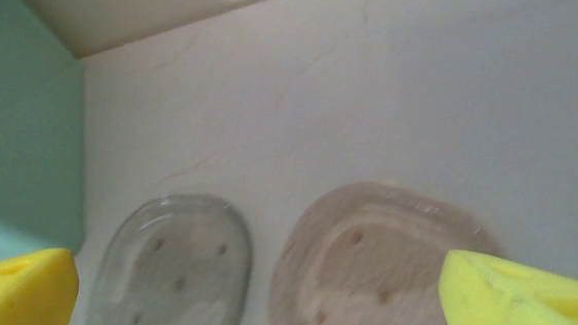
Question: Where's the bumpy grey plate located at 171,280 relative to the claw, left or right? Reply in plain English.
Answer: In the photo, the bumpy grey plate located at 171,280 is found to the left of the gripper.

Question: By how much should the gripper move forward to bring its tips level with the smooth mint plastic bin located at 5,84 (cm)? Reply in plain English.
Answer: Looking down the gripper's axis, the fingertips are behind the smooth mint plastic bin located at 5,84 by 29.1 centimeters.

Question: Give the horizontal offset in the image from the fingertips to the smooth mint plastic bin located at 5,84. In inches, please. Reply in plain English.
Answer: Laterally, the smooth mint plastic bin located at 5,84 lies away from the gripper tips by 9.6 inches left.

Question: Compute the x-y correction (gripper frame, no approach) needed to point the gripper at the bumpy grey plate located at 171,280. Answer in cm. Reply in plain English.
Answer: The alignment correction needed for the bumpy grey plate located at 171,280 in the tool frame is 7.1 centimeters left and 19.4 centimeters down.

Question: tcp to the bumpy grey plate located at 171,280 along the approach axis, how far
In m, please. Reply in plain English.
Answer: The fingertips would draw even with the bumpy grey plate located at 171,280 after a forward move of 0.172 meters.

